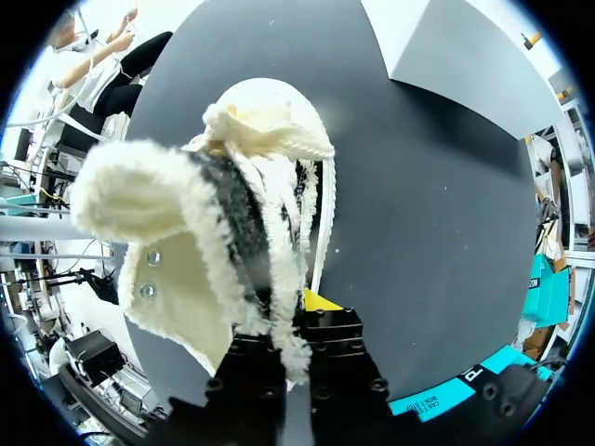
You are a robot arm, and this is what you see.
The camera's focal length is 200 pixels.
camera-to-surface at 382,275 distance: 156 mm
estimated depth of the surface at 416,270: 155 mm
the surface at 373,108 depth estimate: 158 mm
